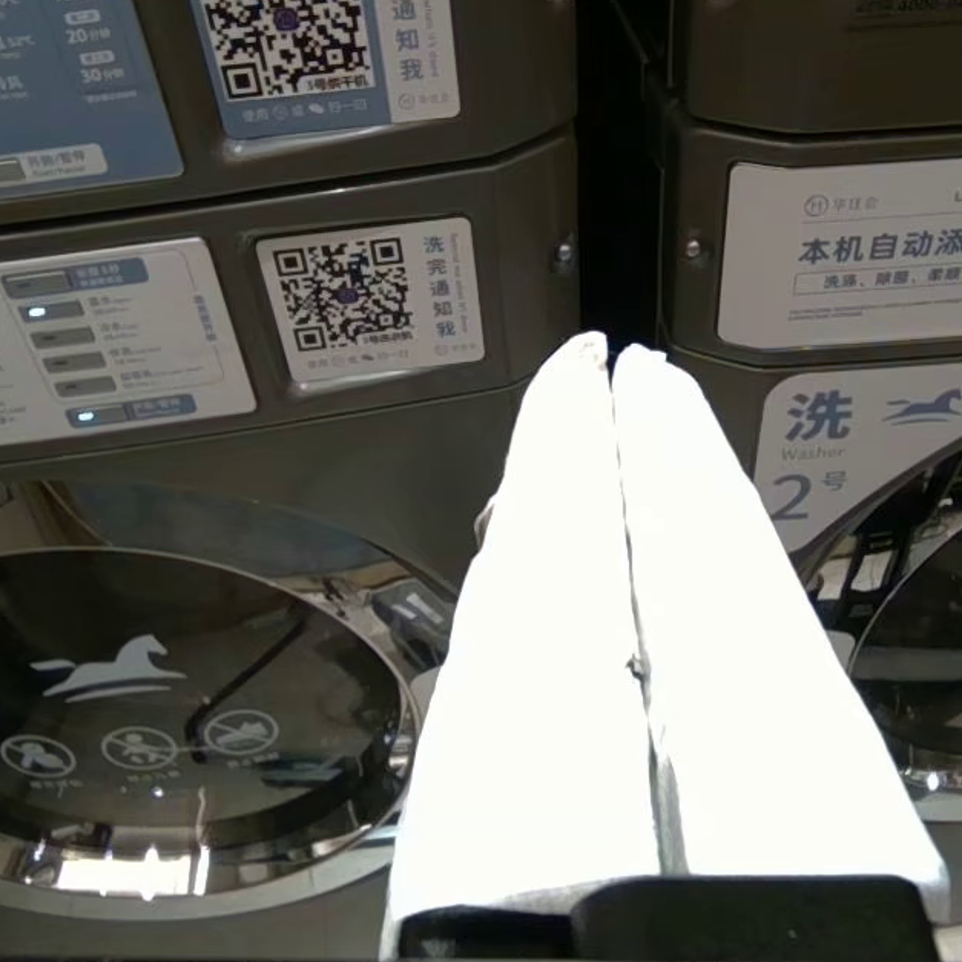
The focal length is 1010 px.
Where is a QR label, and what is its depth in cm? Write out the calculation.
Position in the image: (370, 289)
Endpoints: (275, 312), (476, 287)
Span in the image = sqrt((476 - 275)**2 + (312 - 287)**2) = 203 px
Actual span ~ 10.0 cm
Depth = focal length * actual span / span in the image = 1010 * 10.0 / 203 = 49.8 cm
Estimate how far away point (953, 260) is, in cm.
50.8
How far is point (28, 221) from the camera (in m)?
0.442
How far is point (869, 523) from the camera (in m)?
0.656
